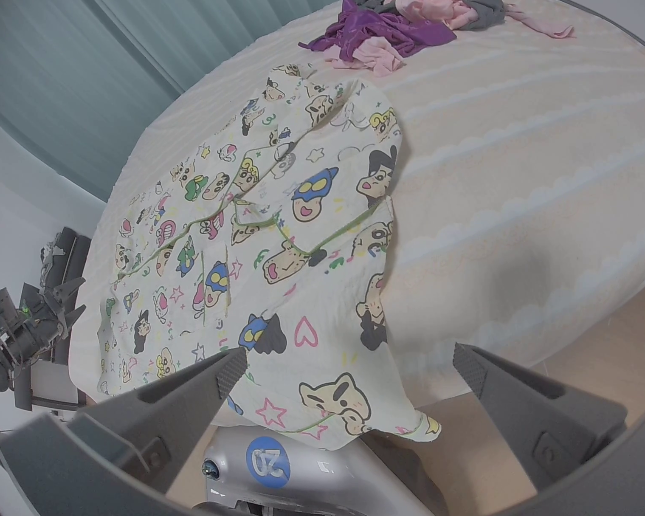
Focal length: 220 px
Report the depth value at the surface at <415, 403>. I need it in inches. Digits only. 5
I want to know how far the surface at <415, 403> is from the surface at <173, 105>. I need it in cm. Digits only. 153
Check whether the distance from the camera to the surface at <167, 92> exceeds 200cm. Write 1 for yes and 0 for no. 0
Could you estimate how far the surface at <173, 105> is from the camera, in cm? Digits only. 93
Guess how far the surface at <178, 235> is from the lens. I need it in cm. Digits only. 30
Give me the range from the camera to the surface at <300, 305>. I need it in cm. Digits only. 16
